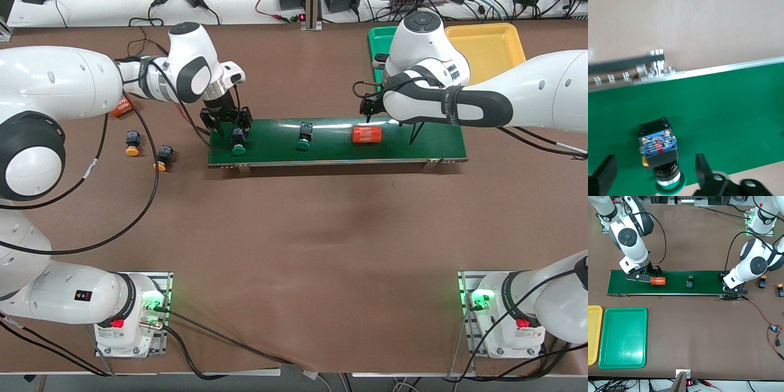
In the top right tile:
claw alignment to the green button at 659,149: 0.003 meters to the right and 0.010 meters up
